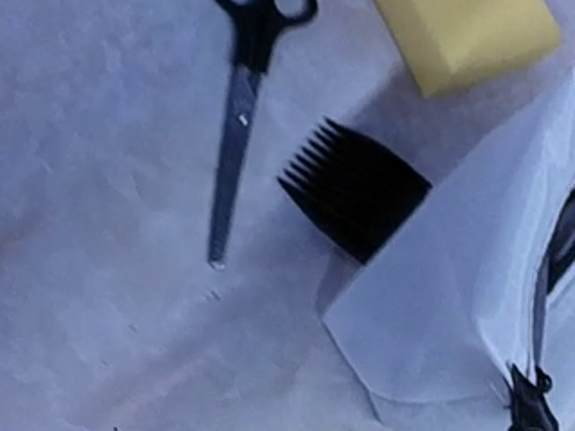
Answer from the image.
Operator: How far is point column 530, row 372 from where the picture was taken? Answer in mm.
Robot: 187 millimetres, roughly.
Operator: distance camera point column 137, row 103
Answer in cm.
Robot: Estimated at 27.8 centimetres.
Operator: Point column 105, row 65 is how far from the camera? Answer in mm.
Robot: 279 millimetres or so.
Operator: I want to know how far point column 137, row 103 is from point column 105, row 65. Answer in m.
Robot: It comes to 0.024 metres.
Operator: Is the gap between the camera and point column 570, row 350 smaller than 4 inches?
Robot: No
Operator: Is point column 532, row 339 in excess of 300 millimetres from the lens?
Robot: No
